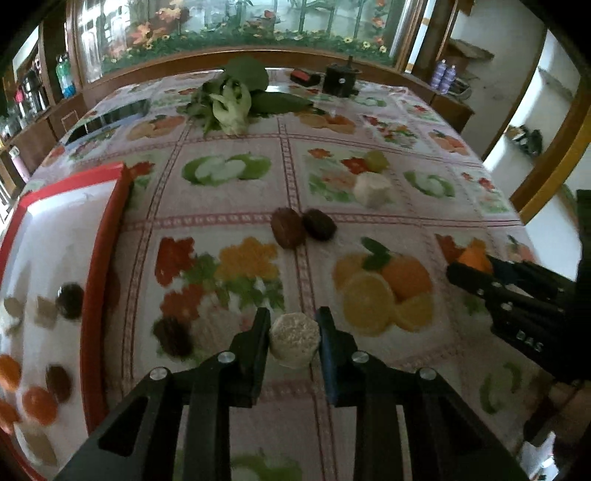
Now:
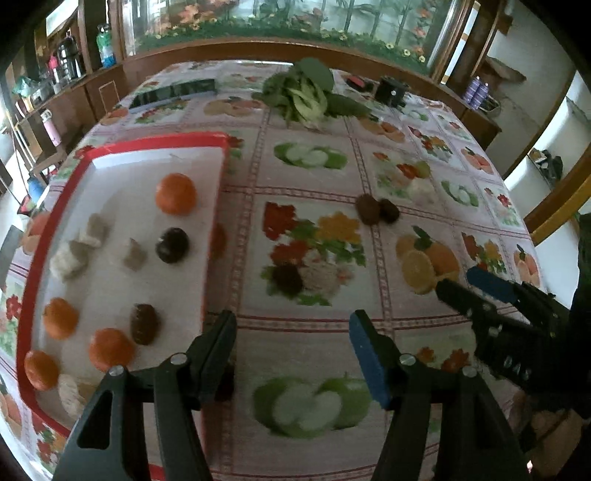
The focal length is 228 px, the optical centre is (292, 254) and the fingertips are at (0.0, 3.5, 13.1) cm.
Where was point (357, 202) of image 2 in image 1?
[272, 220]
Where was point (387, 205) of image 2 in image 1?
[314, 218]
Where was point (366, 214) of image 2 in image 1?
[283, 236]
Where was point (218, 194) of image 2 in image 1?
[100, 239]
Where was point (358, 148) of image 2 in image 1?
[289, 148]
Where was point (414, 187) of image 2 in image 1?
[363, 185]
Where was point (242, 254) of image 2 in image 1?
[133, 308]
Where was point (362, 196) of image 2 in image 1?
[278, 212]
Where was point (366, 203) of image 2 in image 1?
[282, 220]
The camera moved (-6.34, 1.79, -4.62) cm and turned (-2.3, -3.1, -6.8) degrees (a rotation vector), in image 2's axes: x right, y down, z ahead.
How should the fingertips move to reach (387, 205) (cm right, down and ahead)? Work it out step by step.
Same point in image 1: (314, 218)
Lens distortion: too large to triangulate
Depth by eye ≈ 20.0 cm
Right of the camera ≈ 9.1 cm
Down from the camera ≈ -4.7 cm
From the fingertips = (right, down, depth) − fingertips = (9.1, -4.7, 20.0) − (0.0, 3.5, 13.1) = (9.1, -8.2, 6.9) cm
Between the fingers? no
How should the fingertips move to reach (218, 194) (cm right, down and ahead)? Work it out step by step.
Same point in image 1: (100, 239)
Lens distortion: too large to triangulate
Depth by eye ≈ 15.9 cm
Right of the camera ≈ -5.5 cm
Down from the camera ≈ -4.5 cm
From the fingertips = (right, down, depth) − fingertips = (-5.5, -4.5, 15.9) − (0.0, 3.5, 13.1) = (-5.5, -8.0, 2.8) cm
Between the fingers? no
